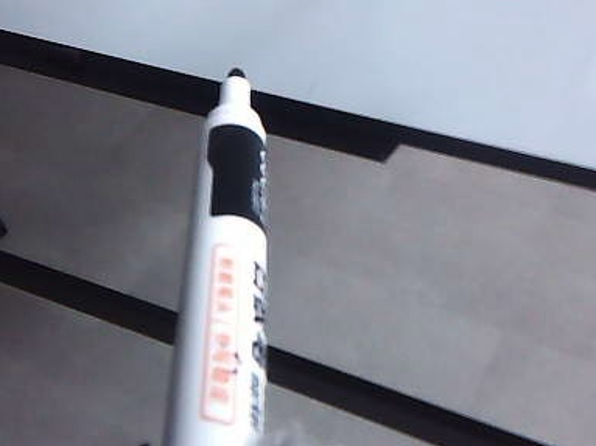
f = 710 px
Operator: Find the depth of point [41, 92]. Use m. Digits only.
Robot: 1.86
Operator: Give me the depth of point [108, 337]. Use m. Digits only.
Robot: 1.27
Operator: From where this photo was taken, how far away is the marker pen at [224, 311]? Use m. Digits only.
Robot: 0.11
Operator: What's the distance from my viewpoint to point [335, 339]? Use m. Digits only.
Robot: 1.25
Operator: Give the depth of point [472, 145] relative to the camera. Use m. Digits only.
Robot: 0.46
